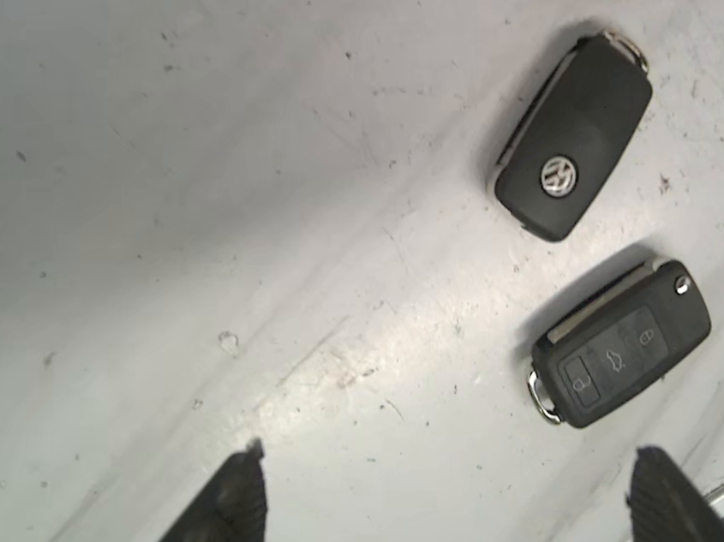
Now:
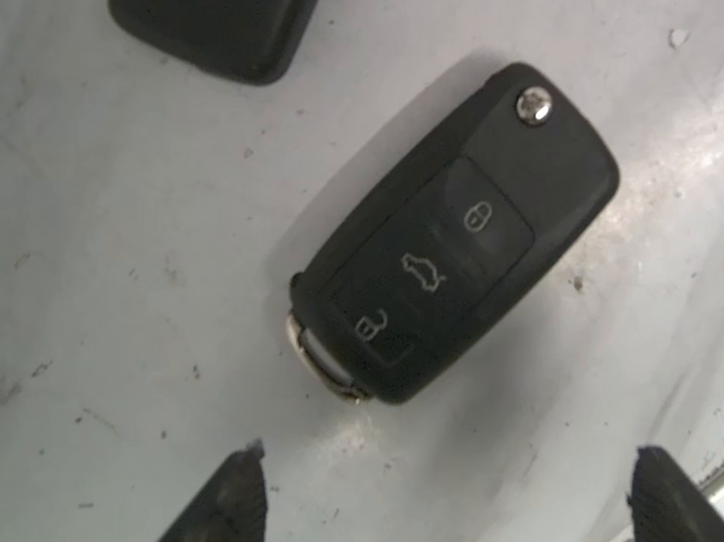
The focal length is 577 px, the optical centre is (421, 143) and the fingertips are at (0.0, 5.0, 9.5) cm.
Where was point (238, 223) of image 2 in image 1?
[502, 307]
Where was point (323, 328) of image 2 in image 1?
[554, 379]
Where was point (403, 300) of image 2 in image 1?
[601, 373]
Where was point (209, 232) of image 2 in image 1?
[485, 310]
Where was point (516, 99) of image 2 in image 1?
[675, 280]
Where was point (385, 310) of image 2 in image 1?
[590, 376]
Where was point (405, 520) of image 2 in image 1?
[544, 498]
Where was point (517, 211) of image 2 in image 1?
[664, 337]
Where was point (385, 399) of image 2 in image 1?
[572, 424]
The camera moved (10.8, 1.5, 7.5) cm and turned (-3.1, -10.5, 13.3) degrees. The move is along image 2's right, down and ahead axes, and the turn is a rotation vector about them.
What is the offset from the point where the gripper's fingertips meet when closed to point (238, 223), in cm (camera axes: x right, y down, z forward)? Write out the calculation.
Match in image 1: (502, 307)
Lens distortion: small
Corrected for the turn = (502, 307) rotated by (3.1, 10.5, -13.3) degrees = (645, 245)
Parallax in x = 645 - 238 = 407 px
Pixels from centre = 645 - 421 = 224 px
Depth = (focal length * move right - pixels from centre * move ahead) / parallax = (577 * 10.8 - 224 * 7.5) / 407 = (6231.6 - 1680) / 407 = 4551.6 / 407 = 11.2 cm
Right of the camera = (x - centre x) * depth / focal length = (238 - 421) * 11.2 / 577 = -3.6 cm
Down from the camera = (y - centre y) * depth / focal length = (223 - 143) * 11.2 / 577 = 1.6 cm
From the fingertips = (right, down, depth) - fingertips = (-3.6, 1.6, 11.2) - (0.0, 5.0, 9.5) = (-3.6, -3.4, 1.7) cm
If I closed now, would that point be between the fingertips? no
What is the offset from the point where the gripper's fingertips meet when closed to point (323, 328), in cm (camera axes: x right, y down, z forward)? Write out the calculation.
Match in image 1: (554, 379)
Lens distortion: small
Corrected for the turn = (554, 379) rotated by (3.1, 10.5, -13.3) degrees = (718, 308)
Parallax in x = 718 - 323 = 395 px
Pixels from centre = 718 - 421 = 297 px
Depth = (focal length * move right - pixels from centre * move ahead) / parallax = (577 * 10.8 - 297 * 7.5) / 395 = (6231.6 - 2227.5) / 395 = 4004.1 / 395 = 10.1 cm
Right of the camera ~ -1.7 cm
Down from the camera ~ 3.0 cm
From the fingertips = (right, down, depth) - fingertips = (-1.7, 3.0, 10.1) - (0.0, 5.0, 9.5) = (-1.7, -2.0, 0.6) cm
If I closed now, would that point be between the fingertips? maybe
